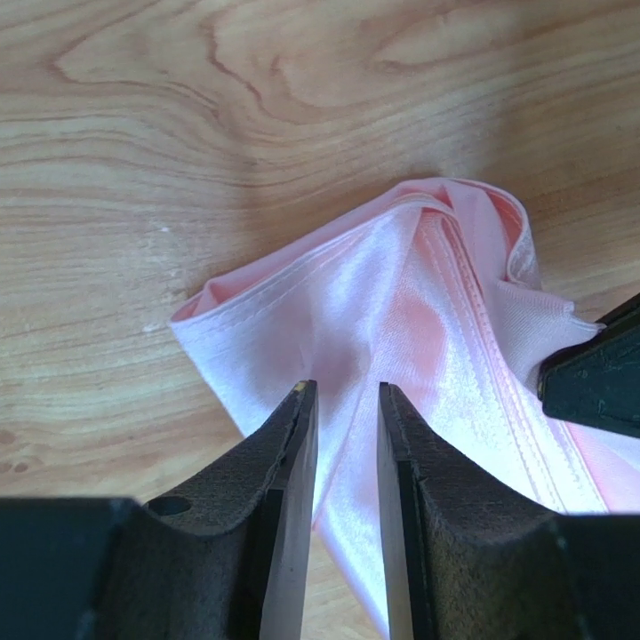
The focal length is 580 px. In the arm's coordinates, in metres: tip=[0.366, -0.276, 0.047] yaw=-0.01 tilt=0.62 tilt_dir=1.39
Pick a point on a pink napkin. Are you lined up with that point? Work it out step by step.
Pink napkin: at (399, 299)
Spot straight below the gripper: (338, 367)
Gap right in the image ≈ 0.018 m
Gap up in the image ≈ 0.021 m
Image right, in the arm's axes = (cos(yaw), sin(yaw)) = (cos(-0.01), sin(-0.01)) = (1.000, -0.010)
Image up, in the arm's axes = (-sin(yaw), cos(yaw)) = (0.010, 1.000)
Move = gap right · image right + gap up · image up = 0.018 · (1.000, -0.010) + 0.021 · (0.010, 1.000) = (0.018, 0.021) m
Target = tip + move = (0.366, -0.276) + (0.018, 0.021) = (0.384, -0.255) m
Distance to move = √(0.018² + 0.021²) = 0.028 m
Lined up (within 0.02 m)? 0.028 ≥ 0.02, so no
